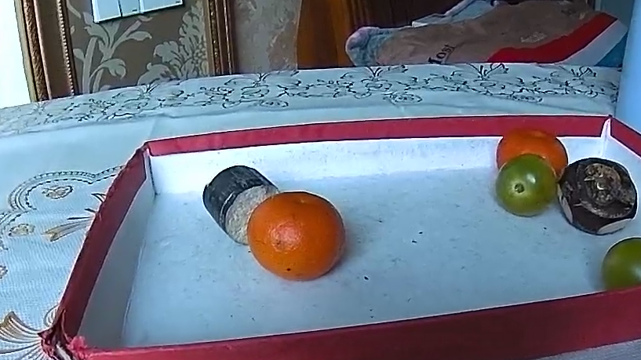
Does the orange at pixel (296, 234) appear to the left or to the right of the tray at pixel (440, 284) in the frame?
left

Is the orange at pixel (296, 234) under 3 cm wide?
no

